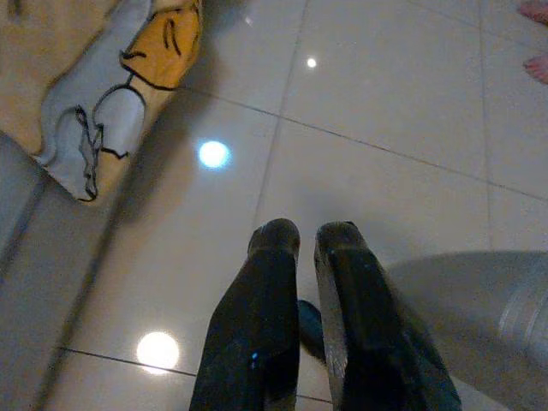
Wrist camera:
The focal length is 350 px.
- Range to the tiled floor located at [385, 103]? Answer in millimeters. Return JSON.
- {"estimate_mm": 901}
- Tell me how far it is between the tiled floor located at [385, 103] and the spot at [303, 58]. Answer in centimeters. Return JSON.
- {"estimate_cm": 24.1}
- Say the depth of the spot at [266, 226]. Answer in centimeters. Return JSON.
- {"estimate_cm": 9.4}
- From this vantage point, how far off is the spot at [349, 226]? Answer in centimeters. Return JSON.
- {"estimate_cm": 9.7}
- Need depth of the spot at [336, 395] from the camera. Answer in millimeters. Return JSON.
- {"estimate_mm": 71}
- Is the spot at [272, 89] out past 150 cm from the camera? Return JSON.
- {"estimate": false}
